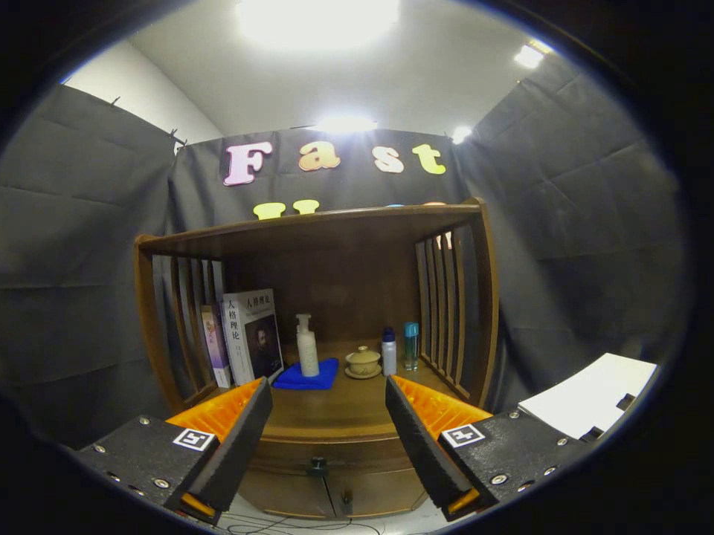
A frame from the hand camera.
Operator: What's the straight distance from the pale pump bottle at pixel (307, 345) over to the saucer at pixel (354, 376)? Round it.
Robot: approximately 14 centimeters
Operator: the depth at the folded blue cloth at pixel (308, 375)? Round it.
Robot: approximately 50 centimeters
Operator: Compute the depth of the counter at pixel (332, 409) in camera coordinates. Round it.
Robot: approximately 38 centimeters
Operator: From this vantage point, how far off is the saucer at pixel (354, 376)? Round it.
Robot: approximately 50 centimeters
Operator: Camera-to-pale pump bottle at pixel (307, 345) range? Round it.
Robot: approximately 52 centimeters
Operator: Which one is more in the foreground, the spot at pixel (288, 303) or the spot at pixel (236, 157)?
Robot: the spot at pixel (288, 303)
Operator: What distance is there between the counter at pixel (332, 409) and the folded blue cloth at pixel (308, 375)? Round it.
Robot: approximately 14 centimeters
